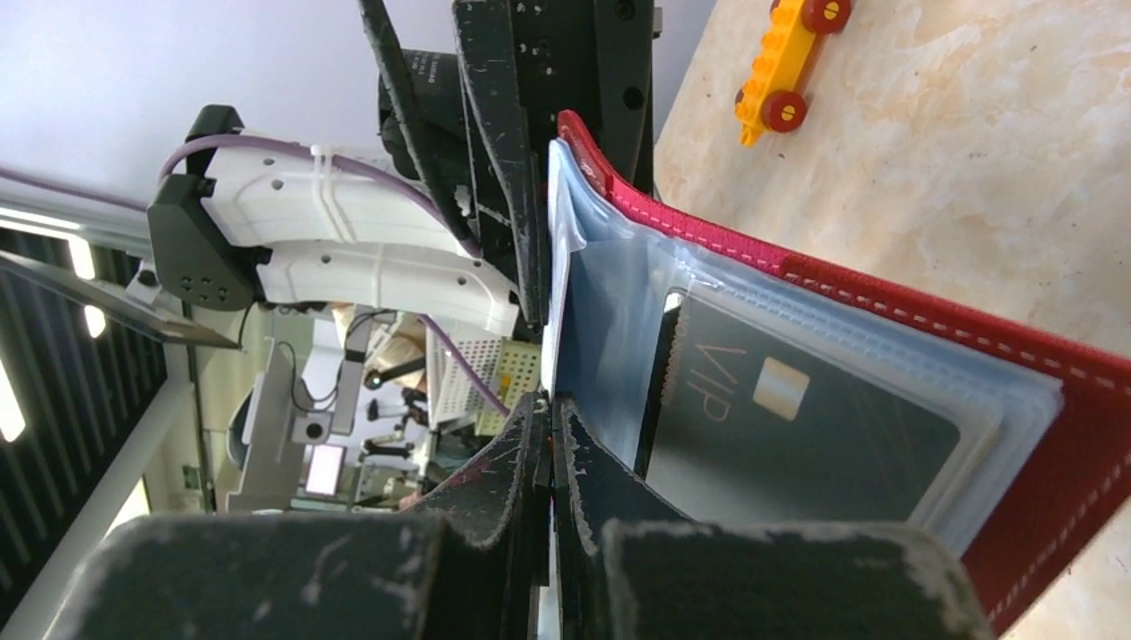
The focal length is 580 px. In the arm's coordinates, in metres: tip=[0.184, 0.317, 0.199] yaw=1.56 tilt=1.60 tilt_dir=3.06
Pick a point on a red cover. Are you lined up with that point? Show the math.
Red cover: pixel (1070, 487)
Spot straight below the gripper: (1075, 512)
Gap right in the picture: about 0.061 m
Gap up in the picture: about -0.043 m, after correcting for the viewing angle (in raw pixels, the point is above the landing spot)
Picture right, in the arm's axes = (cos(yaw), sin(yaw)) = (cos(1.56), sin(1.56)) = (0.011, 1.000)
Picture up, in the arm's axes = (-sin(yaw), cos(yaw)) = (-1.000, 0.011)
Move = gap right * picture right + gap up * picture up = 0.061 * (0.011, 1.000) + (-0.043) * (-1.000, 0.011) = (0.044, 0.061) m
Target = tip + move = (0.184, 0.317) + (0.044, 0.061) = (0.228, 0.378) m
Length of the move = sqrt(0.044^2 + 0.061^2) = 0.075 m
Lined up (within 0.02 m)? 0.075 >= 0.02, so no
